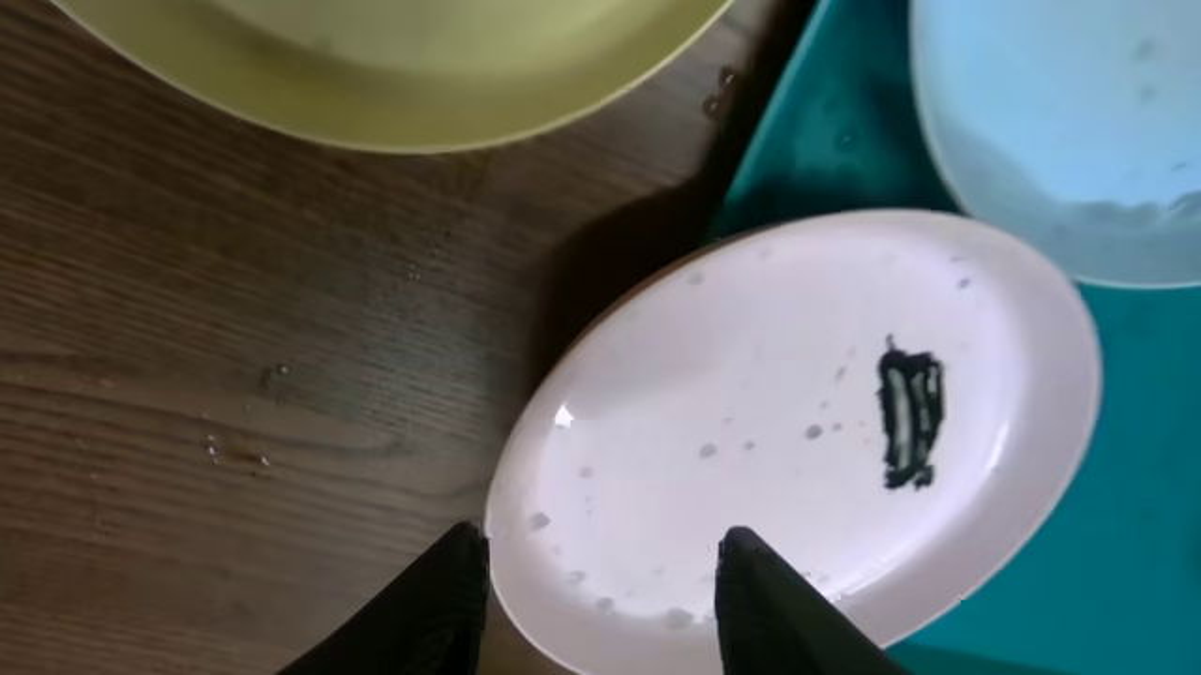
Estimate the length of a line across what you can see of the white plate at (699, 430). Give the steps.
True span ≈ 18.8 cm
Edge pixels: (493, 491), (1098, 389)
Span in the image = √((1098 - 493)² + (491 - 389)²) = 614 px
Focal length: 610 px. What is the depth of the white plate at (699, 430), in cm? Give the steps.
Distance from the camera = focal length · true span / span in the image = 610 · 18.8 / 614 = 18.7 cm
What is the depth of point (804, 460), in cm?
19.9
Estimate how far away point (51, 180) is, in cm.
15.4
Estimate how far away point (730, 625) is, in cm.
8.8
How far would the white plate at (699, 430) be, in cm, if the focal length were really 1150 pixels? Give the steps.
Distance from the camera = focal length · true span / span in the image = 1150 · 18.8 / 614 = 35.2 cm
